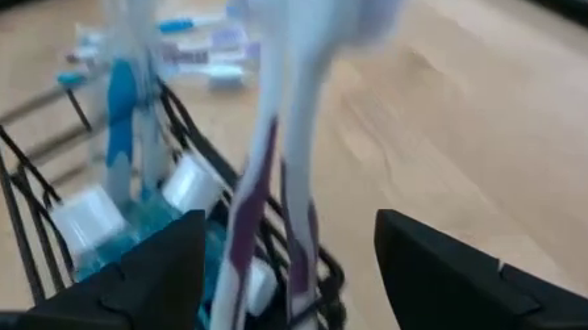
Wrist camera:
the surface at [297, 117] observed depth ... 98 mm.
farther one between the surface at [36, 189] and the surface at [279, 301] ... The surface at [36, 189].
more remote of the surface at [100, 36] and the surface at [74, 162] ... The surface at [100, 36].
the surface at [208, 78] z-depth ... 335 mm.
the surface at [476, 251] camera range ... 85 mm.
